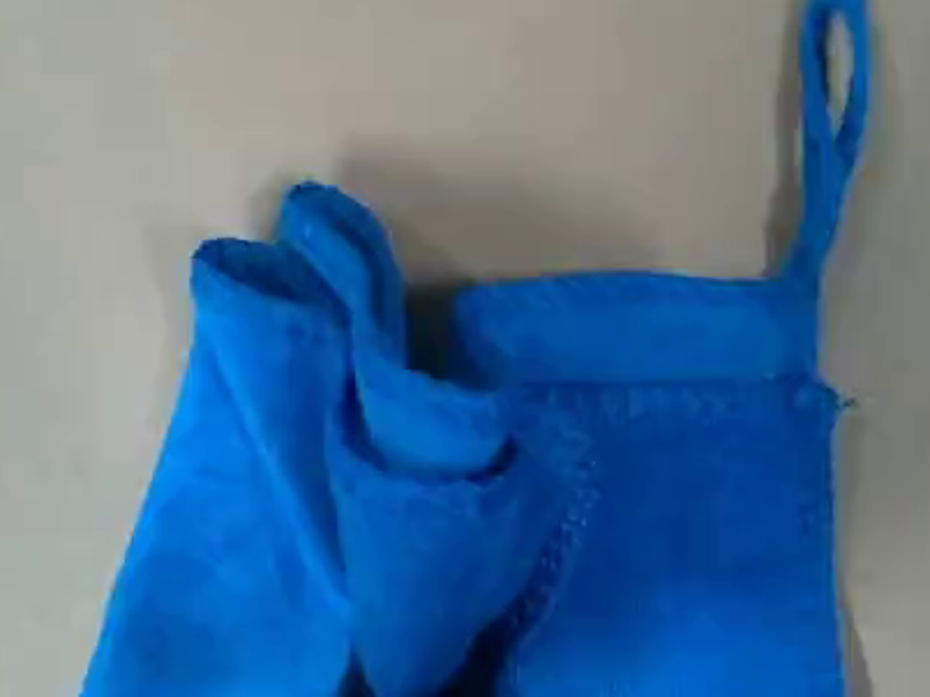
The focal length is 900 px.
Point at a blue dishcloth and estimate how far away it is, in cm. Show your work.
Location: (601, 495)
Opposite edges: (191, 357), (834, 419)
Apparent span = sqrt((834 - 191)**2 + (419 - 357)**2) = 646 px
Physical span ~ 11.0 cm
Depth = focal length * physical span / apparent span = 900 * 11.0 / 646 = 15.3 cm
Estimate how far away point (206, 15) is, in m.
0.15
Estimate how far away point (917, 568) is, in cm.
14.7
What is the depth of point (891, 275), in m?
0.14
